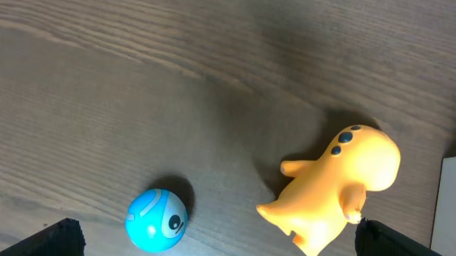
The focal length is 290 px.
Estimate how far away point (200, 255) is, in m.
0.309
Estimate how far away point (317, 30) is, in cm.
35.4
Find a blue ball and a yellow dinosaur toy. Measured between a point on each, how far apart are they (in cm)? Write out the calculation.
Blue ball: at (156, 217), depth: about 26.1 cm
Yellow dinosaur toy: at (318, 203), depth: about 25.7 cm
Gap across the image: about 14.4 cm
Depth gap = 26.1 - 25.7 = 0.4 cm
Distance = sqrt(gap across the image^2 + depth gap^2) = sqrt(14.4^2 + 0.4^2) = 14.4 cm
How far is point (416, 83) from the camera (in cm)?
33.6
